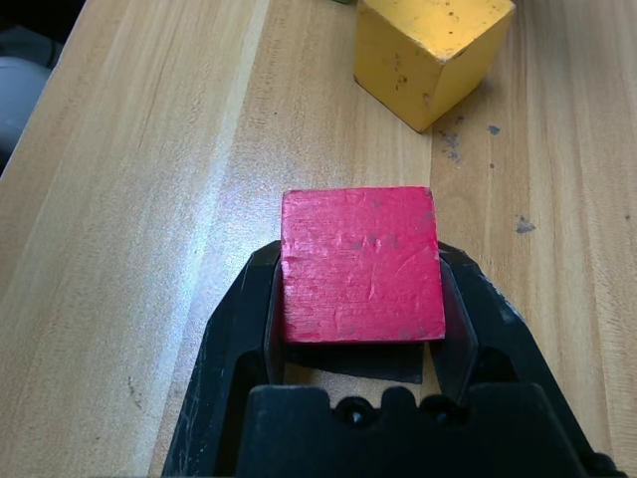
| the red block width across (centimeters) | 4.3 |
